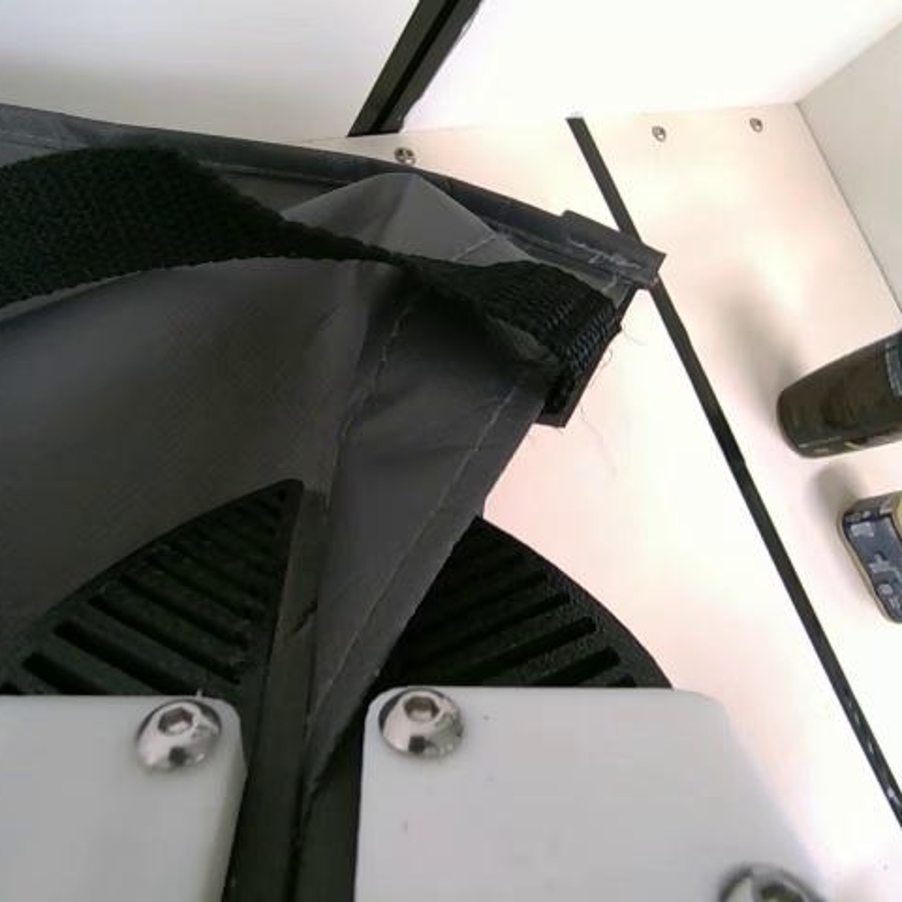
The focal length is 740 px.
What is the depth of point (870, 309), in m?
0.670
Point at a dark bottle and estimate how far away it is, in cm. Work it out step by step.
Location: (878, 395)
Edges: (873, 344), (898, 438)
Apparent span = √((898 − 873)² + (438 − 344)²) = 97 px
Actual span ≈ 6.8 cm
Distance from the camera = focal length × actual span ÷ apparent span = 740 × 6.8 ÷ 97 = 51.9 cm
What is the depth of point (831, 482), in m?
0.575
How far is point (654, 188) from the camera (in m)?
0.588
